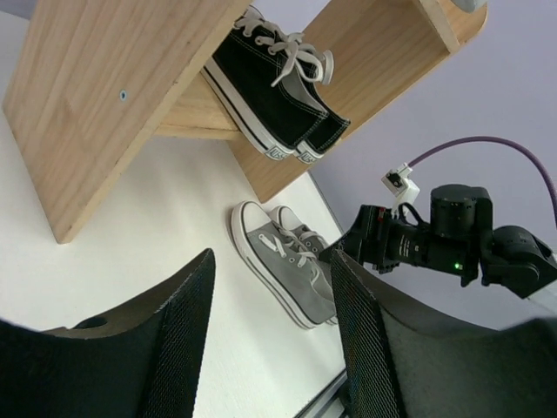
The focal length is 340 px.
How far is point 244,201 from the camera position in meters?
0.61

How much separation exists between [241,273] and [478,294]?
58.7 cm

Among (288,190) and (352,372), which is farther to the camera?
(288,190)

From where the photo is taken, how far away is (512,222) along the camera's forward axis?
739 millimetres

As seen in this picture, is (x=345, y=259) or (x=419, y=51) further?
(x=419, y=51)

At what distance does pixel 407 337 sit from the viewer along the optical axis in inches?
2.42

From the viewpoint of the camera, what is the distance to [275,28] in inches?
13.81

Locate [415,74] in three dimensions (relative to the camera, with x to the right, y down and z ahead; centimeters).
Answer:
(19.9, -19.9, 49.5)

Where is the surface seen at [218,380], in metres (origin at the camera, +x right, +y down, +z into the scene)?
(-0.077, 0.216, 0.431)

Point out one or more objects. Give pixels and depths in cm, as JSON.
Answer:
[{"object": "black sneakers", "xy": [262, 87], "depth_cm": 34.6}]

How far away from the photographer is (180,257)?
488mm

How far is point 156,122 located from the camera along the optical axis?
0.862 ft

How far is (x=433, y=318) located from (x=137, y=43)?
268 millimetres

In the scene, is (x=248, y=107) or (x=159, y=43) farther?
(x=248, y=107)

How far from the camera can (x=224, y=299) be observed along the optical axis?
507 millimetres

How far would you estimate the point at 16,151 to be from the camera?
40.0 centimetres

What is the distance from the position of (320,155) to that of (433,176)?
20.98 inches

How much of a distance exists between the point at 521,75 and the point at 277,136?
2.131 ft
